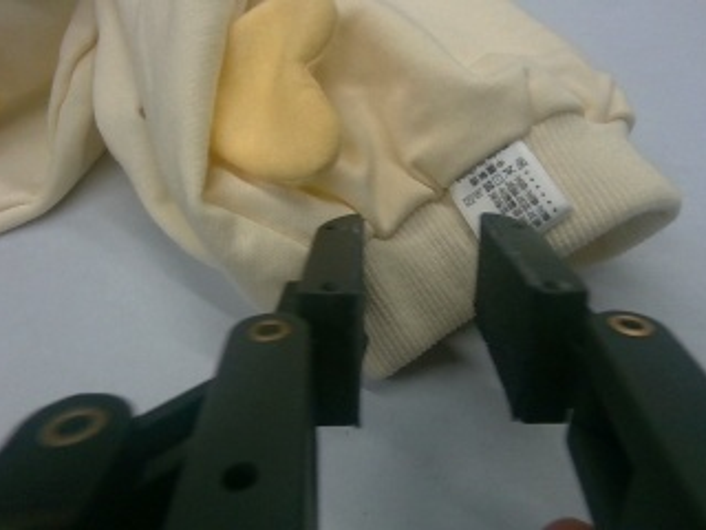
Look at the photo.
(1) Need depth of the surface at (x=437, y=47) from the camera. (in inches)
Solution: 4.2in
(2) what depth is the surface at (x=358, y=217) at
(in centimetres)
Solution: 11.3cm
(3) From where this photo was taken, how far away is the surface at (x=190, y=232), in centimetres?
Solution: 12.9cm
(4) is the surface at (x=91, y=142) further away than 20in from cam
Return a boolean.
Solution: false
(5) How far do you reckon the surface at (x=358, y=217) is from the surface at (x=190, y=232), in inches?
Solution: 1.8in
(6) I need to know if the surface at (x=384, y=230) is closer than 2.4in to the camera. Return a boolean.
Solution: false
